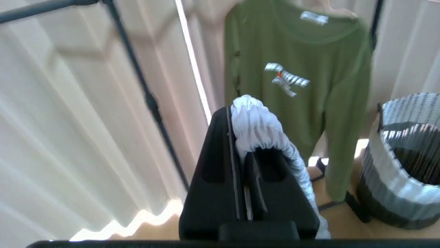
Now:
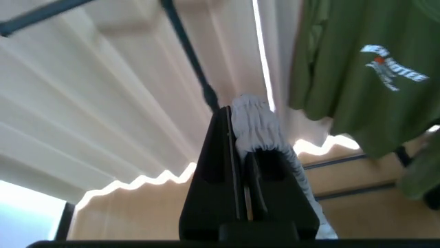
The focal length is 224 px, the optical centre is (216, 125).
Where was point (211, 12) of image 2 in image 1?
[155, 46]
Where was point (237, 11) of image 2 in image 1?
[176, 45]
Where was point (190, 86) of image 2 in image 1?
[137, 113]
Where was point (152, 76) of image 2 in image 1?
[101, 101]
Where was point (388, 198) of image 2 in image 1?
[326, 218]
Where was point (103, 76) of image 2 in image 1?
[51, 98]
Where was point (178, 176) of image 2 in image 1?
[125, 226]
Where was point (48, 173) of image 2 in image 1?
out of view
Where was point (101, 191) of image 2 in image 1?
out of view
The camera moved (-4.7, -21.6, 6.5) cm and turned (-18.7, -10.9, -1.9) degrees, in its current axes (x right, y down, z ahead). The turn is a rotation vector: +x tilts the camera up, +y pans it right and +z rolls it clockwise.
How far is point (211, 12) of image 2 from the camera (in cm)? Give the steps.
Same point in image 1: (155, 46)
Lens distortion: small
Without the rotation = (155, 46) rotated by (18.7, 10.9, 1.9) degrees = (196, -48)
Parallax in y = -48 − 12 = -60 px
Pixels from centre = -48 − 125 = -173 px
Depth = (focal length × move down − pixels from centre × move ahead) / parallax = (224 × (-21.6) − (-173) × 6.5) / (-60) = (-4838.4 − (-1124.5)) / (-60) = -3713.9 / (-60) = 61.9 cm
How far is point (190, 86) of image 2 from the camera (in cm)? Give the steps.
Same point in image 1: (137, 113)
Lens distortion: small
Without the rotation = (137, 113) rotated by (18.7, 10.9, 1.9) degrees = (180, 36)
Parallax in y = 36 − 86 = -50 px
Pixels from centre = 36 − 125 = -89 px
Depth = (focal length × move down − pixels from centre × move ahead) / parallax = (224 × (-21.6) − (-89) × 6.5) / (-50) = (-4838.4 − (-578.5)) / (-50) = -4259.9 / (-50) = 85.2 cm
